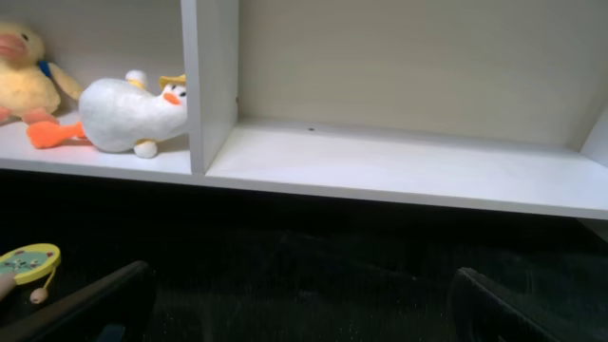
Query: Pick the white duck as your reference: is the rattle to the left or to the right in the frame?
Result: Left.
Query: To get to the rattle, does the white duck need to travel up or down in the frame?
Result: Down.
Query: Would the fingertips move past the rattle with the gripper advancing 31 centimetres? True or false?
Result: True.
